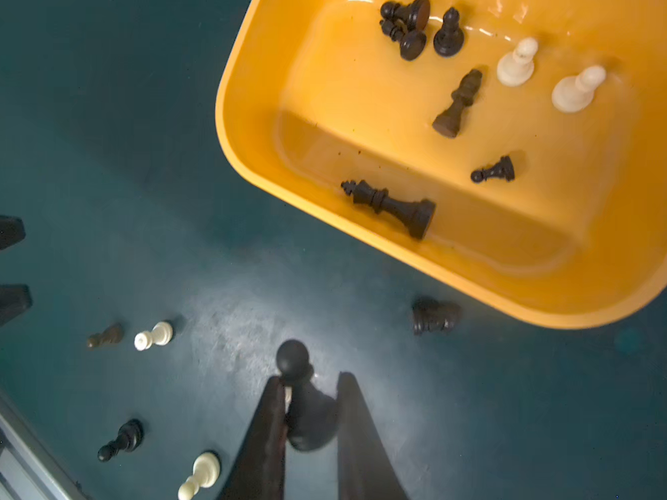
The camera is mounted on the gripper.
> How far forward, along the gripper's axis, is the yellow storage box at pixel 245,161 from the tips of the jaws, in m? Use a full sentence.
Measured along the approach axis, the fingertips are short of the yellow storage box at pixel 245,161 by 0.139 meters.
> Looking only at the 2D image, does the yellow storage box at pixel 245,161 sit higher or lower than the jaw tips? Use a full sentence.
The yellow storage box at pixel 245,161 is higher in the 2D image.
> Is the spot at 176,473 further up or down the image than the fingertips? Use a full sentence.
The spot at 176,473 is further down in the image.
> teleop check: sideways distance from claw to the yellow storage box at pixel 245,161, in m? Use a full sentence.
With respect to the gripper tips, the lateral displacement of the yellow storage box at pixel 245,161 is 0.036 meters left.
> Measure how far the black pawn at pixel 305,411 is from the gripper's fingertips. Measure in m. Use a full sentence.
Measured at the fingertips, my distance to the black pawn at pixel 305,411 is 0.008 meters.
